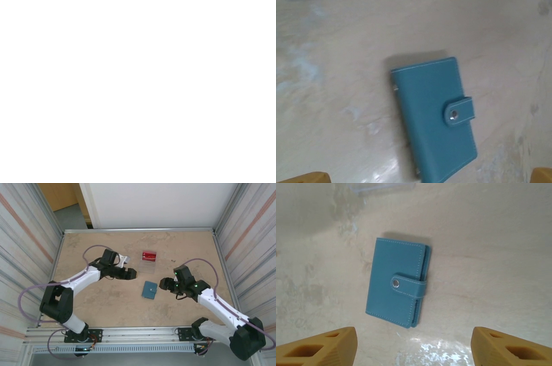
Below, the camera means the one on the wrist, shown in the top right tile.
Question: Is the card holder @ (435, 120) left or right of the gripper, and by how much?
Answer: Right 6 millimeters

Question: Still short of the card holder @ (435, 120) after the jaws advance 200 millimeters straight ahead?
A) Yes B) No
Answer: B) No

